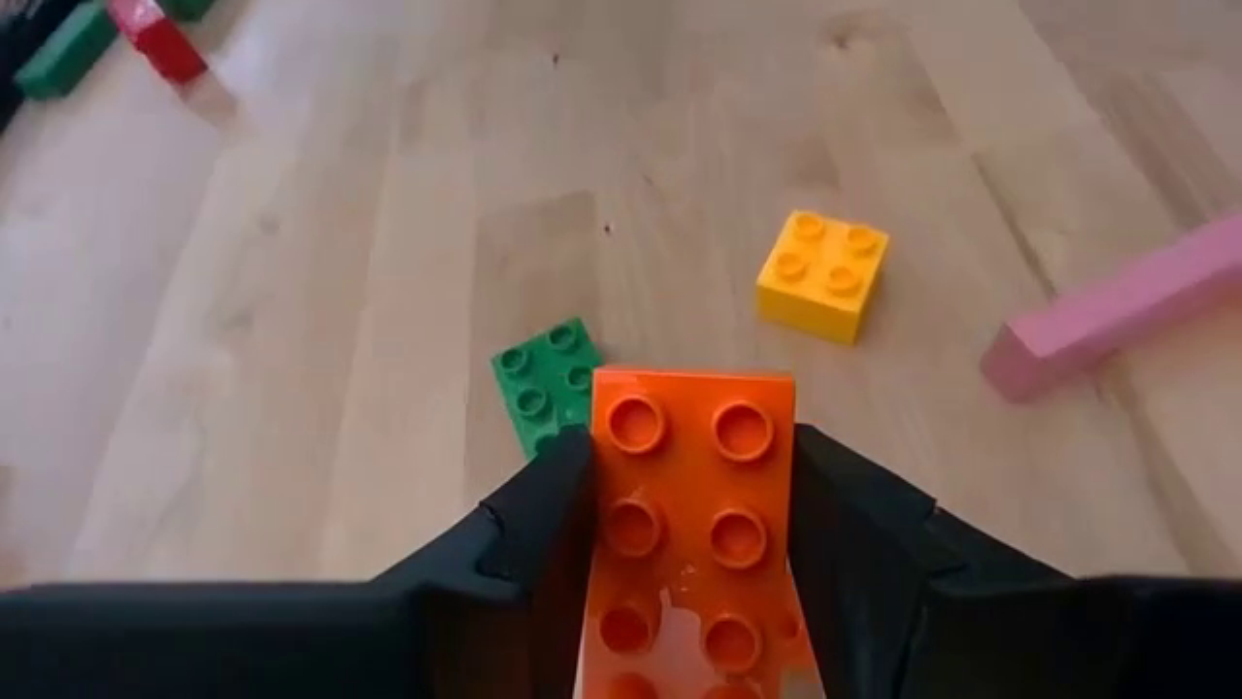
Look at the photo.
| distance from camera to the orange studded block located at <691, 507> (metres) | 0.097 |
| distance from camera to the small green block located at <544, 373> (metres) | 0.190 |
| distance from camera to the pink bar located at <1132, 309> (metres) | 0.162 |
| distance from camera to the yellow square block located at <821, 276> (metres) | 0.190 |
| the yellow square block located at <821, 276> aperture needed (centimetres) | 3.2 |
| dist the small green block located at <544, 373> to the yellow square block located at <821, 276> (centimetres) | 8.9 |
